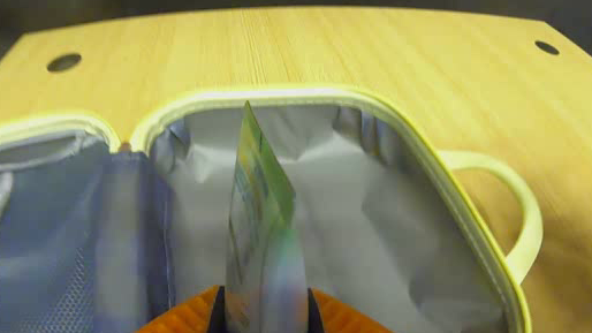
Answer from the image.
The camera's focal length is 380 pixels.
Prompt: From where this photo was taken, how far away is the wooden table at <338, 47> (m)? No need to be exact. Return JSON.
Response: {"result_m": 0.54}

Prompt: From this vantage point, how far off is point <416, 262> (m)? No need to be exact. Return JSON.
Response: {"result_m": 0.28}

